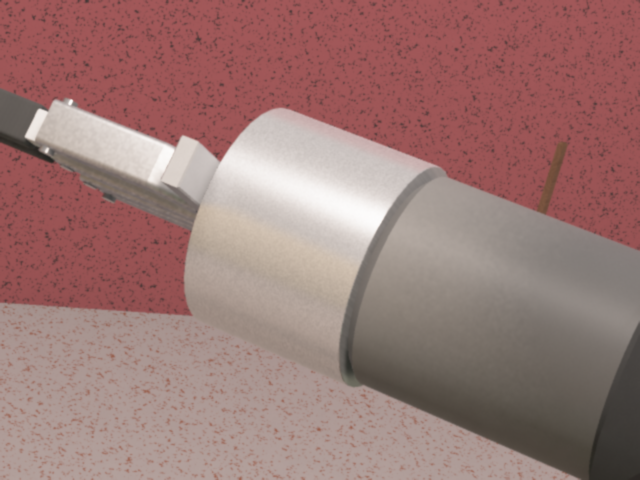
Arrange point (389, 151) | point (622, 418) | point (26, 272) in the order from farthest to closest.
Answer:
point (26, 272) → point (389, 151) → point (622, 418)

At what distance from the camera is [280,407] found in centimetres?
301.0

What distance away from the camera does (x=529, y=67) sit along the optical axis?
3.18m

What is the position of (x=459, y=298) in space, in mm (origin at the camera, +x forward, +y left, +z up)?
(479, -36, -15)

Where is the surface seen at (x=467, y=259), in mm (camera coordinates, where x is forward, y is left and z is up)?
(482, -38, -5)

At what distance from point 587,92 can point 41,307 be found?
3.342 ft

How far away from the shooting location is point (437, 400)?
492 mm

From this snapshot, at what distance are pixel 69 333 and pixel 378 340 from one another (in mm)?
2616

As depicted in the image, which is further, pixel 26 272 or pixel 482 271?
pixel 26 272

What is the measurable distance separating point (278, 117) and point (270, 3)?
2.50 metres

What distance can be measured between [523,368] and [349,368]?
58 mm

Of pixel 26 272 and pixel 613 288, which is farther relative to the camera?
pixel 26 272

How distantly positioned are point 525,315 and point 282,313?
0.224 ft

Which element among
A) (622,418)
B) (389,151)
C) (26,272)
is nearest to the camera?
(622,418)

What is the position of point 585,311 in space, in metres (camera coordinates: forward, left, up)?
(0.469, -0.067, -0.018)

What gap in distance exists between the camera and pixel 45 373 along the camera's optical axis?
2.93 m

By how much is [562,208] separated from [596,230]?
0.297ft

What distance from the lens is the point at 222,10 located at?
2.97 m

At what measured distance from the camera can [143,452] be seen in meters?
2.79

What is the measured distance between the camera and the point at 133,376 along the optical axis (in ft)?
9.81

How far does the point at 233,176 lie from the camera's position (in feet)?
1.65

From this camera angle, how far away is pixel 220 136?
3.08m
